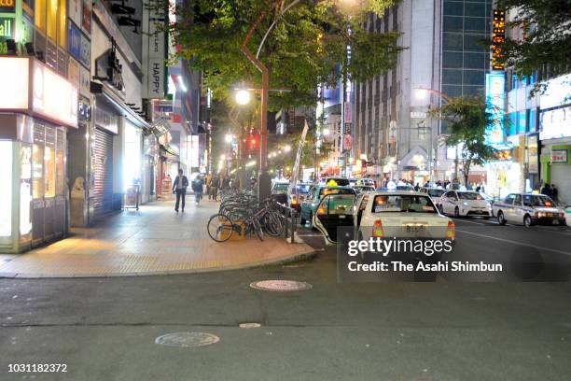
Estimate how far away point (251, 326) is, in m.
7.01
